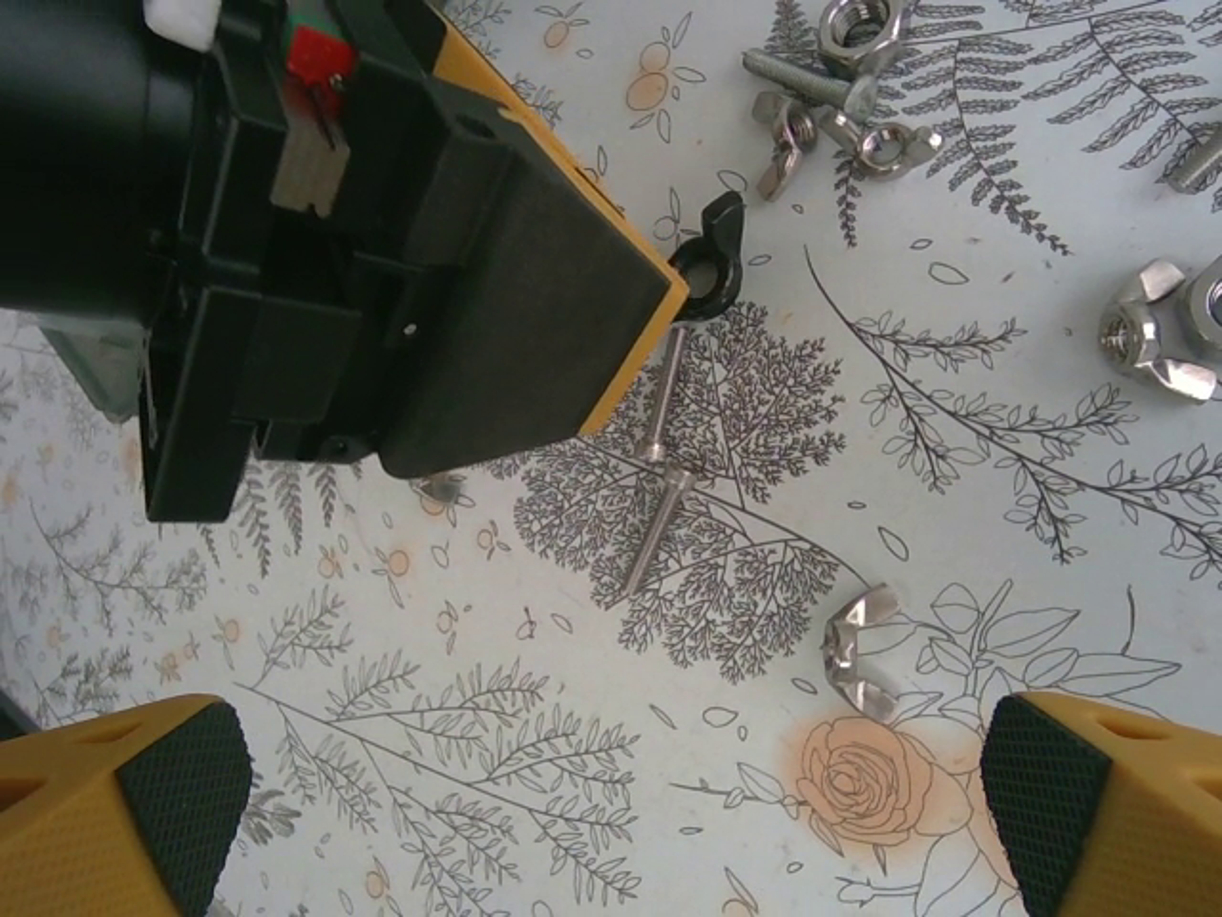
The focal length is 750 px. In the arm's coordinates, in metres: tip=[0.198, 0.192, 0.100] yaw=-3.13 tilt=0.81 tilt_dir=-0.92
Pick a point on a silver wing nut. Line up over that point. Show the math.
Silver wing nut: pixel (848, 652)
Spot straight below the gripper: (819, 665)
Offset right in the picture: about 0.008 m
Offset up in the picture: about 0.003 m
Picture right, in the arm's axes = (cos(yaw), sin(yaw)) = (cos(-3.13), sin(-3.13)) = (-1.000, -0.012)
Picture up, in the arm's axes = (-sin(yaw), cos(yaw)) = (0.012, -1.000)
Move = offset right * picture right + offset up * picture up = 0.008 * (-1.000, -0.012) + 0.003 * (0.012, -1.000) = (-0.008, -0.003) m
Goal = tip + move = (0.198, 0.192) + (-0.008, -0.003) = (0.190, 0.189) m
Length of the move = sqrt((-0.008)^2 + (-0.003)^2) = 0.009 m
Lined up before the move (within 0.02 m)? 0.009 < 0.02, so yes
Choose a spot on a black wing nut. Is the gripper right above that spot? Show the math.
Black wing nut: pixel (716, 237)
Spot straight below the gripper: (819, 665)
Offset right in the picture: about -0.015 m
Offset up in the picture: about 0.096 m
Picture right, in the arm's axes = (cos(yaw), sin(yaw)) = (cos(-3.13), sin(-3.13)) = (-1.000, -0.012)
Picture up, in the arm's axes = (-sin(yaw), cos(yaw)) = (0.012, -1.000)
Move = offset right * picture right + offset up * picture up = -0.015 * (-1.000, -0.012) + 0.096 * (0.012, -1.000) = (0.016, -0.096) m
Goal = tip + move = (0.198, 0.192) + (0.016, -0.096) = (0.214, 0.096) m
Length of the move = sqrt(0.016^2 + (-0.096)^2) = 0.097 m
Lined up (within 0.02 m)? 0.097 >= 0.02, so no
